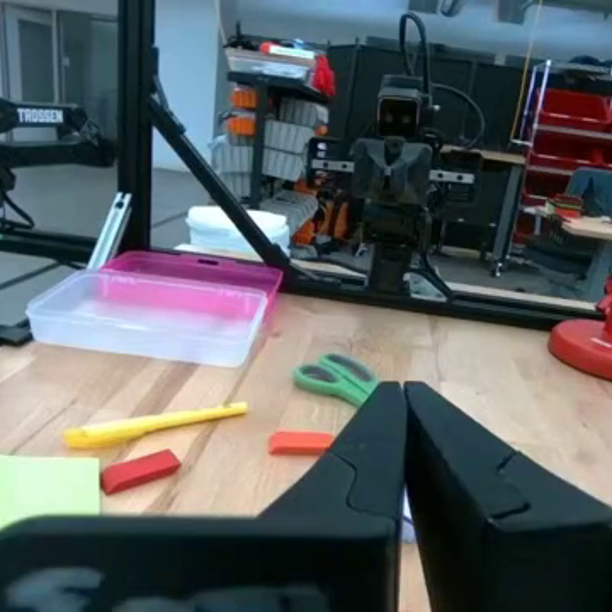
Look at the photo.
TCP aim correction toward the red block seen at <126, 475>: Left: 15.1 centimetres, down: 16.8 centimetres
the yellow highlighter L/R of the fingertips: Left
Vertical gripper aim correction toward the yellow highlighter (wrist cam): Down
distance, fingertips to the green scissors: 41.1 centimetres
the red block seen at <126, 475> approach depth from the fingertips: 19.7 centimetres
